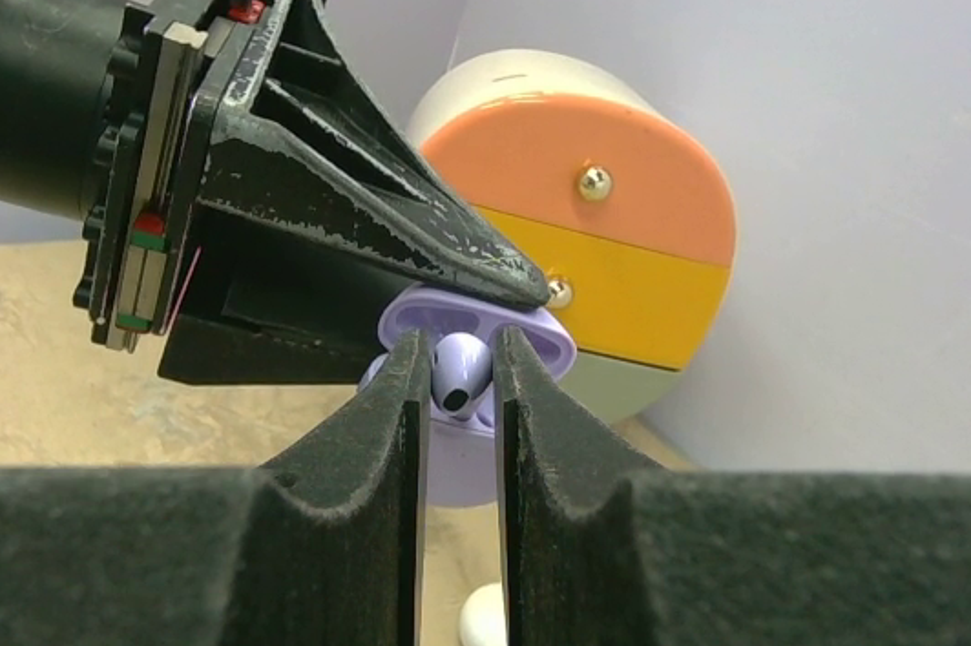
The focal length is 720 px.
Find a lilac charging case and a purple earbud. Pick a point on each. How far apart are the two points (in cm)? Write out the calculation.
Lilac charging case: at (462, 453), depth ≈ 15.9 cm
Purple earbud: at (462, 358), depth ≈ 14.2 cm
Difference in the image plane ≈ 2.3 cm
Depth difference = 15.9 − 14.2 = 1.7 cm
Straight-line distance = √(difference in the image plane² + depth difference²) = √(2.3² + 1.7²) = 2.9 cm
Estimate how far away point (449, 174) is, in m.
0.425
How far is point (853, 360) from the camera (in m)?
0.498
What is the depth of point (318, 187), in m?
0.141
